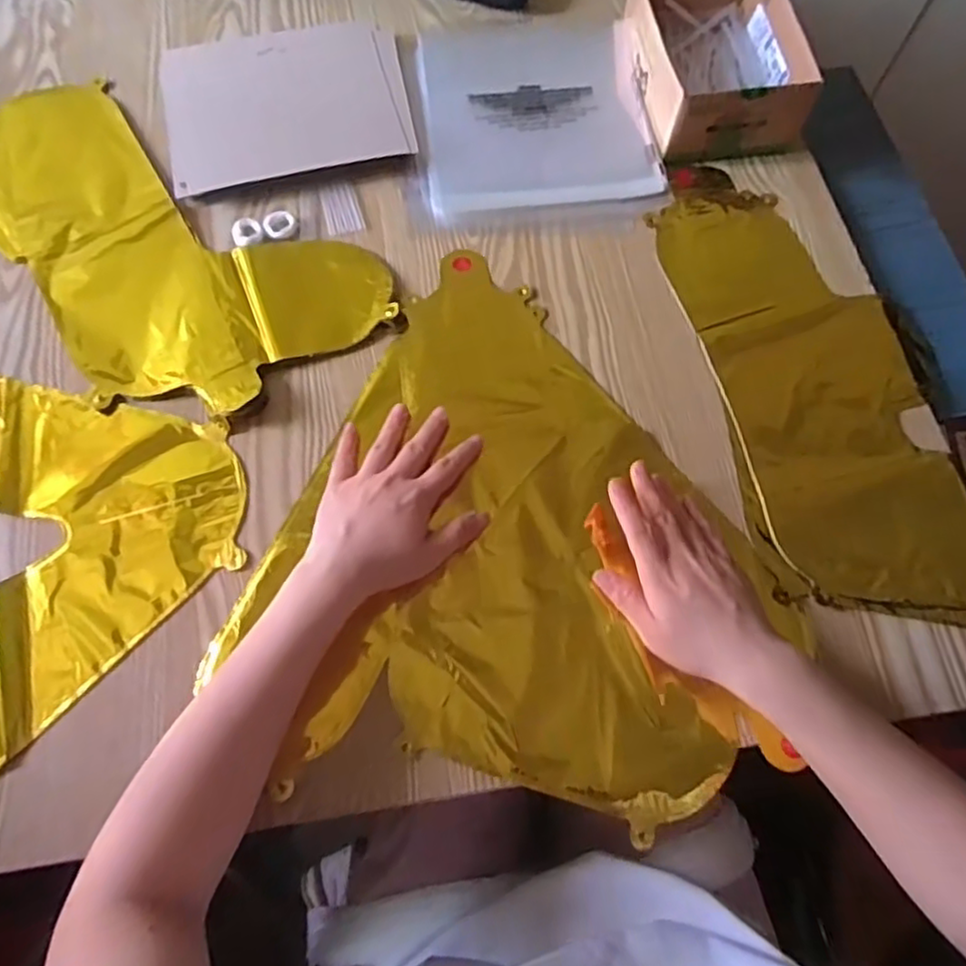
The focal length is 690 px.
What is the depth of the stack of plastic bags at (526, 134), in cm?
62.6
